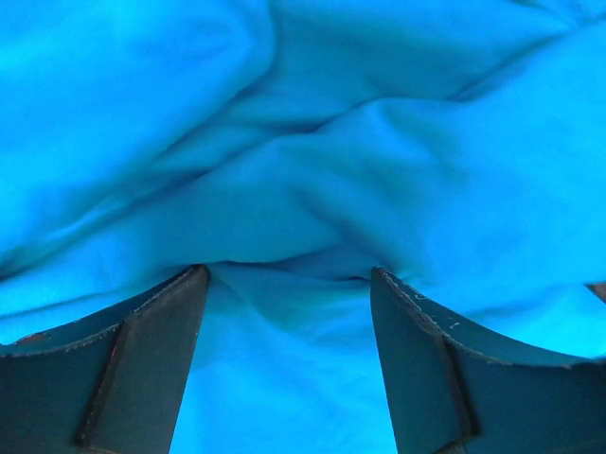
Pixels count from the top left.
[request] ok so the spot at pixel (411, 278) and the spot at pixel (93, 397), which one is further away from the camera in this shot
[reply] It's the spot at pixel (411, 278).
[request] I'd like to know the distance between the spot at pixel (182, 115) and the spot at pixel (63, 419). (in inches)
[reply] 3.4 inches
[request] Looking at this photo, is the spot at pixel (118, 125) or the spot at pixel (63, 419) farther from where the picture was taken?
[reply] The spot at pixel (118, 125).
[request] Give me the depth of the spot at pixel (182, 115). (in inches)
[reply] About 4.6 inches from the camera.
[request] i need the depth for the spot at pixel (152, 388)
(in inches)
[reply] It's about 3.9 inches away.
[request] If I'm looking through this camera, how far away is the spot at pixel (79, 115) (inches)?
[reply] Roughly 4.5 inches from the viewpoint.
